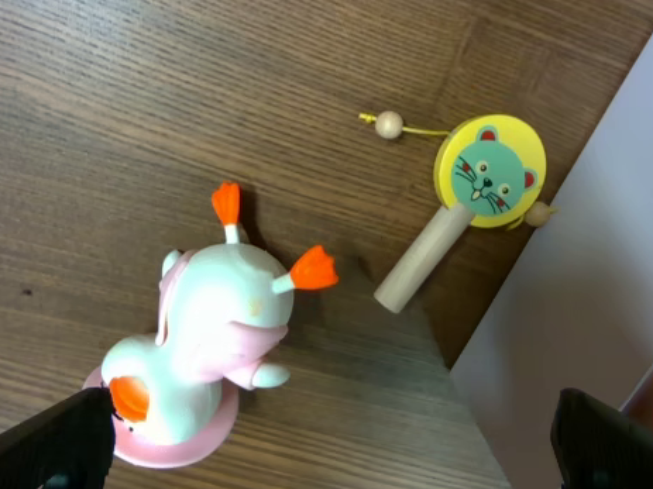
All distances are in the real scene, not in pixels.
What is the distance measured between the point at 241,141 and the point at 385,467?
201 millimetres

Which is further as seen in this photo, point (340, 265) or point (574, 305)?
point (340, 265)

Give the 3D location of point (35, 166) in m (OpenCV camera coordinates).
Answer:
(-0.123, -0.033, 0.196)

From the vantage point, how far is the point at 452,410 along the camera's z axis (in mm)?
255

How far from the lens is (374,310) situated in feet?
0.756

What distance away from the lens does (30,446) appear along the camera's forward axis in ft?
0.233

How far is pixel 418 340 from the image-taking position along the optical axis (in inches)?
9.37

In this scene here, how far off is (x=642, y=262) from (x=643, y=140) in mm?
53

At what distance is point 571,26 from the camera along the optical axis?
0.625ft

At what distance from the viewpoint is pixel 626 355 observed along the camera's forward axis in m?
0.148

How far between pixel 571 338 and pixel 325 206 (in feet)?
0.380

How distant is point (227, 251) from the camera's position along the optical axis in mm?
181

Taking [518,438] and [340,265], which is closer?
[518,438]

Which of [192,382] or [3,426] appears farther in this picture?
[3,426]

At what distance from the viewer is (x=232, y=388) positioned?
216 mm

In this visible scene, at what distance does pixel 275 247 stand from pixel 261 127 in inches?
2.15

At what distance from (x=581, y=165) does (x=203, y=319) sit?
17.7 cm

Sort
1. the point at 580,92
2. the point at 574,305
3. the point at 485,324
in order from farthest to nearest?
the point at 485,324
the point at 580,92
the point at 574,305

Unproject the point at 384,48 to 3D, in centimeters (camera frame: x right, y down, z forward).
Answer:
(2.4, -8.1, 18.9)

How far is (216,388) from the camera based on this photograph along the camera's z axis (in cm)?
20.0

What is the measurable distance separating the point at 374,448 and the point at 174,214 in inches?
6.74

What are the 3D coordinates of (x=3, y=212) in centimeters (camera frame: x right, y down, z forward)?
(-14.1, -1.4, 20.2)

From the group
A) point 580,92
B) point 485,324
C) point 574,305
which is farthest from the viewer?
point 485,324
